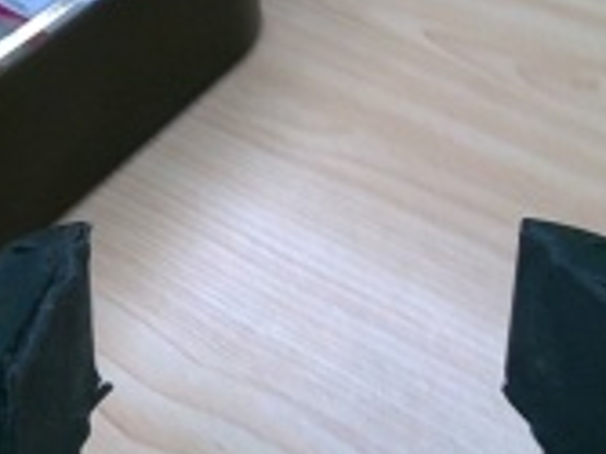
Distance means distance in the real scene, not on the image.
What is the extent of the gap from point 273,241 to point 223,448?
0.225ft

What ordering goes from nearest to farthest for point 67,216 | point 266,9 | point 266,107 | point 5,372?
point 5,372, point 67,216, point 266,107, point 266,9

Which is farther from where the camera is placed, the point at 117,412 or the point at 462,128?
the point at 462,128

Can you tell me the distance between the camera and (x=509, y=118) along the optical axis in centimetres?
27.5

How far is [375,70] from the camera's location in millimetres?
294

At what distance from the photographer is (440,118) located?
0.277m

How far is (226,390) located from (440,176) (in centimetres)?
10.0

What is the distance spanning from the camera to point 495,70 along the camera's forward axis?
11.45 inches

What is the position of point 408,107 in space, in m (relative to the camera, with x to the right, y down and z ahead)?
(0.036, -0.042, 0.281)

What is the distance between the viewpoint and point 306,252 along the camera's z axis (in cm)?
24.2

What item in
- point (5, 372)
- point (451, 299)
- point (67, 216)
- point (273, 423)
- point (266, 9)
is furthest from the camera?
point (266, 9)

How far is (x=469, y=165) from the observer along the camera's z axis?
0.262 m

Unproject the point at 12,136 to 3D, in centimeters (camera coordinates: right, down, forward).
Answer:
(-8.3, -2.6, 21.9)

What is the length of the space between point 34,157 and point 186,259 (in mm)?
55

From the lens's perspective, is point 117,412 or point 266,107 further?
point 266,107

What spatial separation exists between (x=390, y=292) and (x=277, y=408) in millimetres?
48

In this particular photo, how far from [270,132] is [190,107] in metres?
0.033

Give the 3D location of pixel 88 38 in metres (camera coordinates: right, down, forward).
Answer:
(-0.063, -0.056, 0.228)

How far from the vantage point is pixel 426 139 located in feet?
0.886

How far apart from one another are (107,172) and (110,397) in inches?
3.23

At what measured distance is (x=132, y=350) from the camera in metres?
0.223

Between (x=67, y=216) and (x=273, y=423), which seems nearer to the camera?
(x=273, y=423)

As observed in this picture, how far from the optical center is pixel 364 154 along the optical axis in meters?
0.267
